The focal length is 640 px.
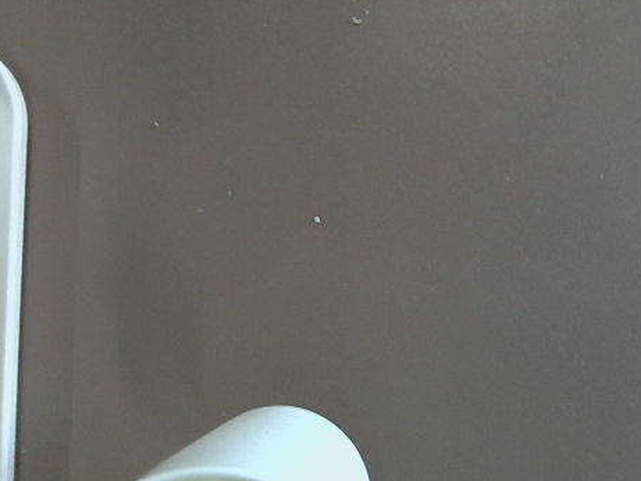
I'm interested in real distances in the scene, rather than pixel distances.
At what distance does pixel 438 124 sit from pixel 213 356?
0.122m

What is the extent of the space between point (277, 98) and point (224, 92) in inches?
0.83

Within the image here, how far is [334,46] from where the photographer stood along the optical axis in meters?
0.248

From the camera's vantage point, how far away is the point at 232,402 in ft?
0.796

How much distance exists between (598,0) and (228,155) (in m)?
0.150

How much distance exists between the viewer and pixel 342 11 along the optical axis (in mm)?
248

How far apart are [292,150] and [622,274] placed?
0.129 m

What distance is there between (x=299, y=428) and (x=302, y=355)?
32 mm

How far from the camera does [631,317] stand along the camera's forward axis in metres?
0.230

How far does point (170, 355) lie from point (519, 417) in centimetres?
13.2

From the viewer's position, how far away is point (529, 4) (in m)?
0.241

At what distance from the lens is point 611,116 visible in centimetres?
23.5

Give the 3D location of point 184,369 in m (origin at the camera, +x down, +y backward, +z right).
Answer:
(0.049, -0.245, -0.052)

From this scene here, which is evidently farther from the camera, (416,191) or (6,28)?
(6,28)

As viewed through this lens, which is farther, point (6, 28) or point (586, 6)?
point (6, 28)

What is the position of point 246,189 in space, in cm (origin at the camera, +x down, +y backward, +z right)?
(-1.9, -24.7, -2.8)

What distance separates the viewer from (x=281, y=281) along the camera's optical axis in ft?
0.800

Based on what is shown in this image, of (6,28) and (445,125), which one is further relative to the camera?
(6,28)

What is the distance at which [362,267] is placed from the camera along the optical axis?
0.790ft

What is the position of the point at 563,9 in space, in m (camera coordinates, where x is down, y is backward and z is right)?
(-0.086, -0.240, 0.091)

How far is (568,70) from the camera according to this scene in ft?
0.781
